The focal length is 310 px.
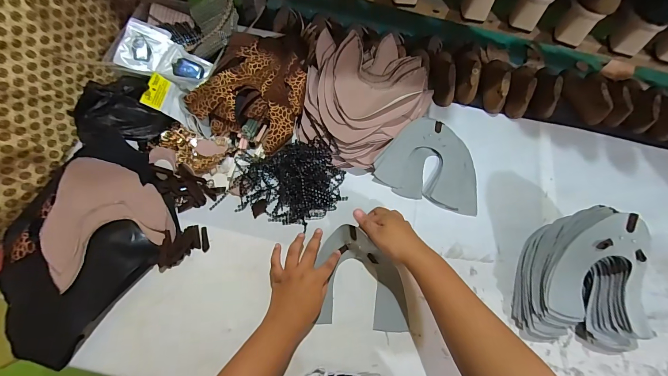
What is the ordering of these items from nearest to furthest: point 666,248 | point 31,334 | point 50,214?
point 31,334, point 50,214, point 666,248

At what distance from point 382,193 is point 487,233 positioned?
0.627ft

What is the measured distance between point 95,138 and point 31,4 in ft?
0.78

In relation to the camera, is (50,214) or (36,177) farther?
(36,177)

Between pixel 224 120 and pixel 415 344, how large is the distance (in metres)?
0.47

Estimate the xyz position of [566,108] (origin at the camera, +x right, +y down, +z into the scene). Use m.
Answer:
(0.483, -0.165, 0.644)

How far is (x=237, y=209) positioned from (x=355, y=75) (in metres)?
0.33

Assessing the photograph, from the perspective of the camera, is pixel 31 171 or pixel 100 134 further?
pixel 31 171

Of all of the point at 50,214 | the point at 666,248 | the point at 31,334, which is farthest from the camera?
the point at 666,248

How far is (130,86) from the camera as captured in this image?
1.725ft

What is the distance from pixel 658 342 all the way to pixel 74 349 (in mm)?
837

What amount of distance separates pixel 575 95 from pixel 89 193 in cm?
91.7

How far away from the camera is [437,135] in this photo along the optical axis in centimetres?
59.4

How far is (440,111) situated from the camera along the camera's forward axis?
629mm

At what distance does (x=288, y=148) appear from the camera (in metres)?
0.56

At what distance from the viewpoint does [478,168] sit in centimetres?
57.8

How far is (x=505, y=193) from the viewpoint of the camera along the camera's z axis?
22.05 inches

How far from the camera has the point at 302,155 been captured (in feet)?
1.78

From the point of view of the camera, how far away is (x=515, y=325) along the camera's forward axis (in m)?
0.46

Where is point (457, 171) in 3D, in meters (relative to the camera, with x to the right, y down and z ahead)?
(0.226, -0.031, 0.567)

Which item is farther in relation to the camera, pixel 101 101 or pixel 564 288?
pixel 101 101

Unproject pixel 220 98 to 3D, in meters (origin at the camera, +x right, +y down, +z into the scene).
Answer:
(-0.196, -0.154, 0.529)

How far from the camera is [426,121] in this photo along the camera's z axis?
597mm
